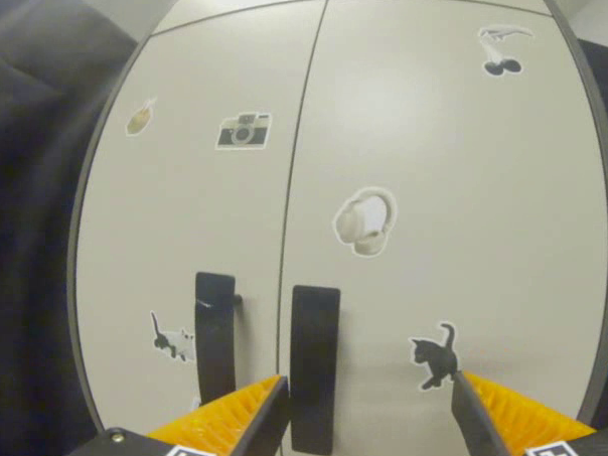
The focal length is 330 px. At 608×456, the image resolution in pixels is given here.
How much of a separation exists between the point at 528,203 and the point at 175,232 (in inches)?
11.66

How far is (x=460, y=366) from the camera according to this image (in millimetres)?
199

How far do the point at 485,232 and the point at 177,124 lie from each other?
0.995ft

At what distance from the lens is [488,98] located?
0.22 m

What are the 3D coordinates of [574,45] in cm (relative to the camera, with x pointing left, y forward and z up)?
(-26.9, 20.2, 23.5)

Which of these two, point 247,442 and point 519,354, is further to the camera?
point 519,354

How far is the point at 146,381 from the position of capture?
10.68 inches

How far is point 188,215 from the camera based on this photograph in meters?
0.28

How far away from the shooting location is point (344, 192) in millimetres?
243

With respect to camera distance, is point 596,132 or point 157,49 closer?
point 596,132

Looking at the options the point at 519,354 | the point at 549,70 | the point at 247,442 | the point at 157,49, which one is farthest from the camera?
the point at 157,49

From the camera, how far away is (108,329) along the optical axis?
290mm

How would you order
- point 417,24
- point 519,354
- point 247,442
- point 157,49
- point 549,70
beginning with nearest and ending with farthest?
point 247,442 → point 519,354 → point 549,70 → point 417,24 → point 157,49

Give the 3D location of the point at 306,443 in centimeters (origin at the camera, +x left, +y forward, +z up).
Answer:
(0.7, 18.8, -17.6)

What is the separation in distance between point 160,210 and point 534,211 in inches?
12.60

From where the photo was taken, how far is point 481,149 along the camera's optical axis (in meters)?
0.22

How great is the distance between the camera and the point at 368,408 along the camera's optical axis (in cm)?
21.3

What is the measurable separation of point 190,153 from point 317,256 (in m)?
0.16

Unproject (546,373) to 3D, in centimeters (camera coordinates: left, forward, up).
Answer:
(-18.3, 17.6, -13.0)

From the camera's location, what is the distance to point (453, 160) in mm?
224

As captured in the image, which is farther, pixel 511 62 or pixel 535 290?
pixel 511 62

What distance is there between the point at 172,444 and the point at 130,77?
0.45m

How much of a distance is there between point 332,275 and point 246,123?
0.556 feet
